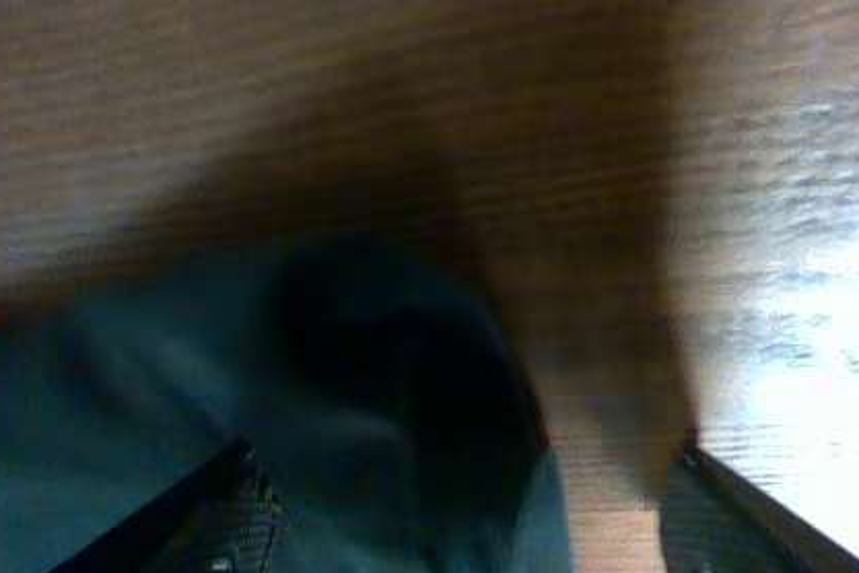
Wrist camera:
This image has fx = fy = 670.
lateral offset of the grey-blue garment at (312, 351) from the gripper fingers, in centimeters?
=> left 2.2 cm
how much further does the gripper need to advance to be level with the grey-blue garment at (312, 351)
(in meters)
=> 0.009 m
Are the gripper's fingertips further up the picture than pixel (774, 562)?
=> yes
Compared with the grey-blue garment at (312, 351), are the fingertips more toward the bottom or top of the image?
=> bottom
